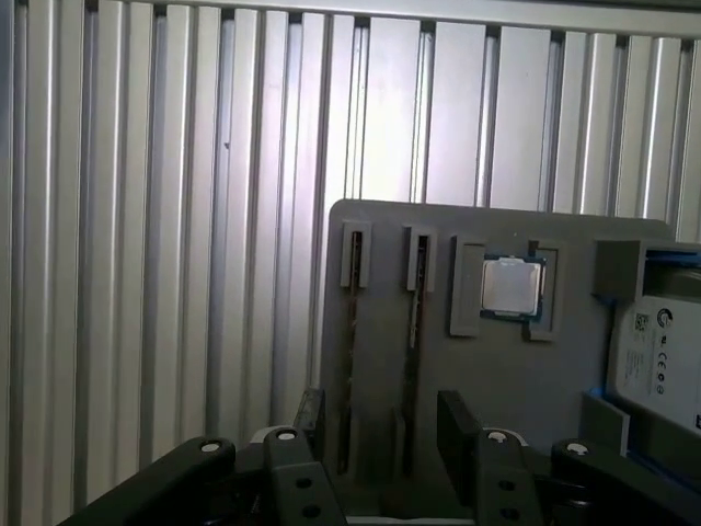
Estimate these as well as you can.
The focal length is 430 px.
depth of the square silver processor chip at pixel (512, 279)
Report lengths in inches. 9.7 in
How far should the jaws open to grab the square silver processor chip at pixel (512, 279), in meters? 0.032 m
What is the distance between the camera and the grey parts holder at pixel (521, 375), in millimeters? 259 mm
